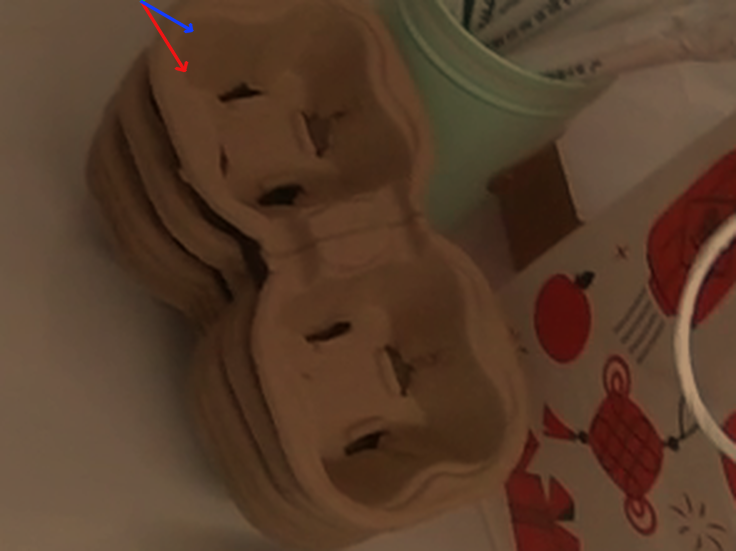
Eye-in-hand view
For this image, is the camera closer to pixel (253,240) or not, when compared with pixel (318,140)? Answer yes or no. yes
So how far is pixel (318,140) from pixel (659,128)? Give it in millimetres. 251 millimetres
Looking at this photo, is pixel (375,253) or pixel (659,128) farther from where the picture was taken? pixel (659,128)
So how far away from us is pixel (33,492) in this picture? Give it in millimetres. 388 millimetres
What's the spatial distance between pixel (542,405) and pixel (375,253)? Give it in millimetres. 102 millimetres
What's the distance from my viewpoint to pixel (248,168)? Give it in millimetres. 402 millimetres
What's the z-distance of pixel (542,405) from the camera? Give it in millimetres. 416 millimetres
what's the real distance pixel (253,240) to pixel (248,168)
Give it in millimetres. 57 millimetres
